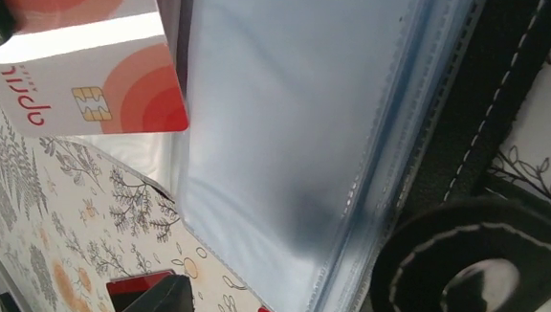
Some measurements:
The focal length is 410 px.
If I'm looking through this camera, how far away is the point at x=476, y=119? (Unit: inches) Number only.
2.7
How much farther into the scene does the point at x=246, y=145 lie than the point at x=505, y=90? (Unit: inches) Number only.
1.3
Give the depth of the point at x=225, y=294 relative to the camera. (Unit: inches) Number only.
6.0
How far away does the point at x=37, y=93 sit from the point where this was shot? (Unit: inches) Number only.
4.5
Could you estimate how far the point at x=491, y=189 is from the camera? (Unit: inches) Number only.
3.0
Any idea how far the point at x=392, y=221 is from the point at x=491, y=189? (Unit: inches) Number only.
0.8
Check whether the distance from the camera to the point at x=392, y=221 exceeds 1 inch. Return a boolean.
True
